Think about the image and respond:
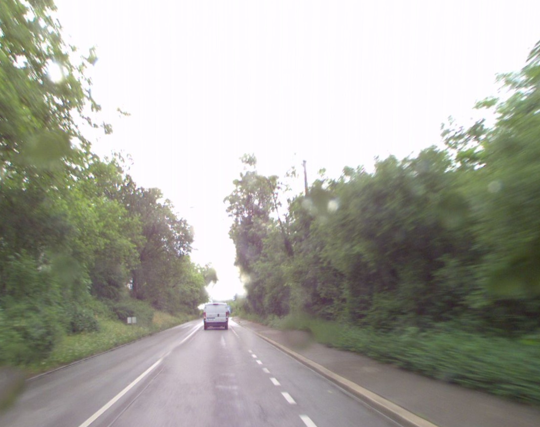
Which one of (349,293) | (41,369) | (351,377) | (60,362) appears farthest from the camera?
(349,293)

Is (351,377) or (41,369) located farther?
(41,369)

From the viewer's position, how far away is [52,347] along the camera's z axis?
14495mm

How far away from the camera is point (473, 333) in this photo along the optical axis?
9.31 meters

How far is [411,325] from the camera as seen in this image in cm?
1185

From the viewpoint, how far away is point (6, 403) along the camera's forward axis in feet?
27.2

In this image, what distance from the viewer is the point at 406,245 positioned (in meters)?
12.3

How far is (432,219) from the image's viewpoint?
11053mm

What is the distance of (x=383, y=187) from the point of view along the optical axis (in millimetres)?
11095

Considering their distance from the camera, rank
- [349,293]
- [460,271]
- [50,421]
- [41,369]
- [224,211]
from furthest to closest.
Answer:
[224,211] > [349,293] > [41,369] > [460,271] > [50,421]

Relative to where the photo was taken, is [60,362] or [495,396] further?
[60,362]

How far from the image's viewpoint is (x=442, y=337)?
30.5 ft

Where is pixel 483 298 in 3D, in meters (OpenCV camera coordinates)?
(4.03, 1.66, 9.62)

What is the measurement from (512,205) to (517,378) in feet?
7.65

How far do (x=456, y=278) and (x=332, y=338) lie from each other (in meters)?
7.06

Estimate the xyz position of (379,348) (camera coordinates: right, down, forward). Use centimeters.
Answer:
(257, 318, 1143)

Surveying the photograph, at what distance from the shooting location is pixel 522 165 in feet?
23.0

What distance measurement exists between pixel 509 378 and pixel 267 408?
346 centimetres

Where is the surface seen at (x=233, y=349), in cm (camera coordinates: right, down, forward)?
(-146, 526, 1816)

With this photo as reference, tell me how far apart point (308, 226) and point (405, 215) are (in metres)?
10.1

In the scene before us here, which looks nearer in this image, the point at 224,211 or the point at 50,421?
the point at 50,421

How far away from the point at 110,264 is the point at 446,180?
35.7m

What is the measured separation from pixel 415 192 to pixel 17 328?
11200 mm
